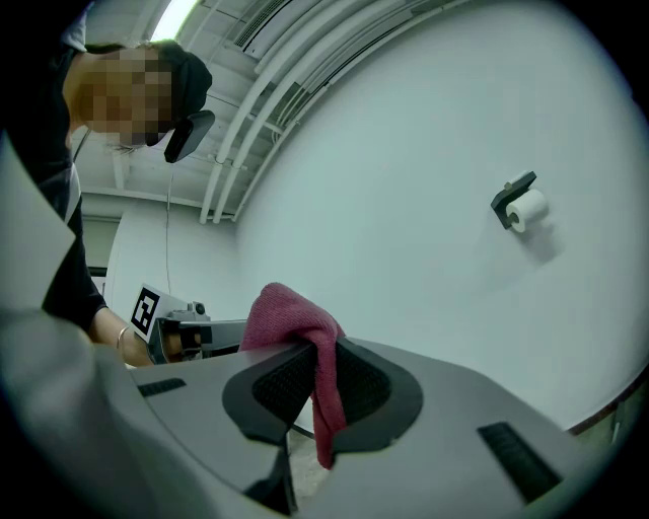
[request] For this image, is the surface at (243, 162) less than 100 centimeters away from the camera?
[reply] Nope
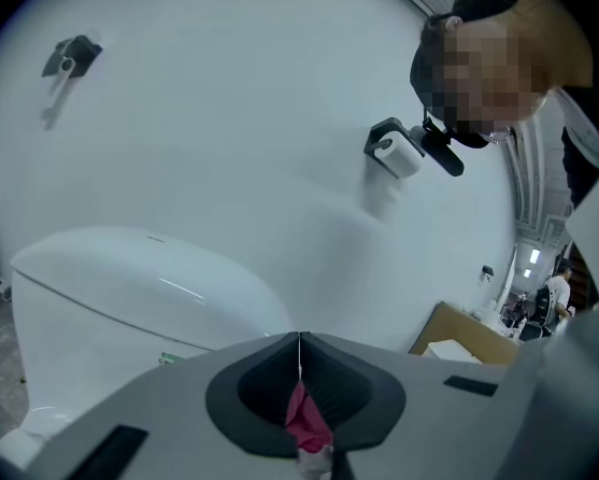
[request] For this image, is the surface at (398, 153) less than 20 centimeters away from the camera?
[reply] Nope
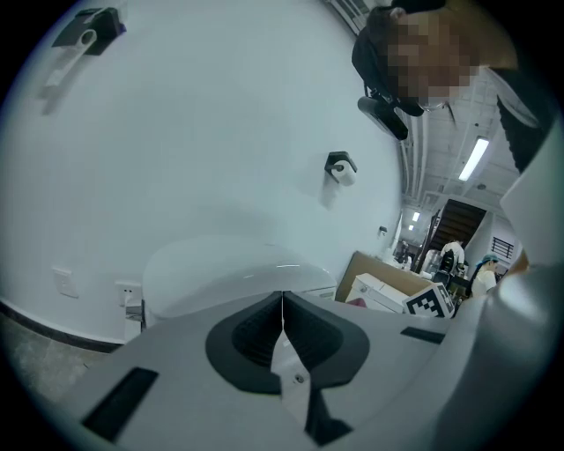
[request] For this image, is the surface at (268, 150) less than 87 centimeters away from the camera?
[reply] Yep
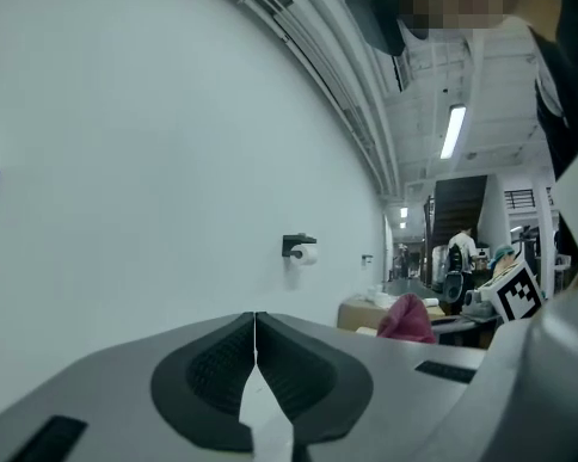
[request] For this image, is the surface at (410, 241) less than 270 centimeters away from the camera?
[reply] Nope
